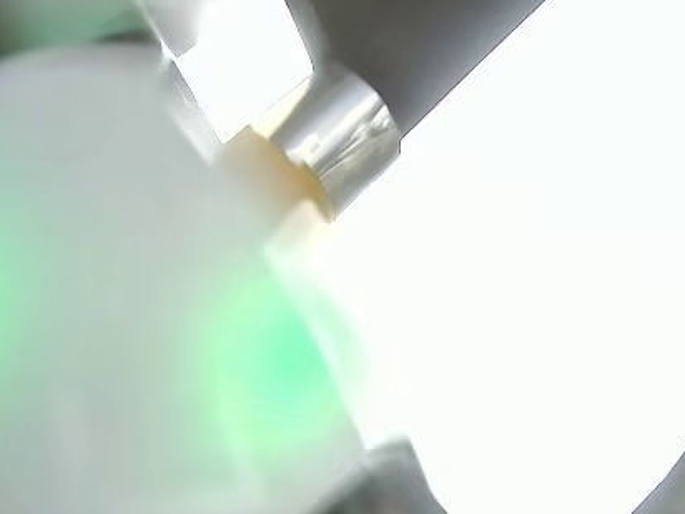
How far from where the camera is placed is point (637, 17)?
0.406m

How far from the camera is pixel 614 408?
0.523m

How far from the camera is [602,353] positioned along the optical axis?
490mm

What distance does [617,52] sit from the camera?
40.6 centimetres

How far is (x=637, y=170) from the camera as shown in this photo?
449 millimetres

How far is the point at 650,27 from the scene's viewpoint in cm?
41.6

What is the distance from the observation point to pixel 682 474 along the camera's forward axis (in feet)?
6.003

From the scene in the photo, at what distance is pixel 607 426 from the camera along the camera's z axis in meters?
0.525

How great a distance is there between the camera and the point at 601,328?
48.0 cm
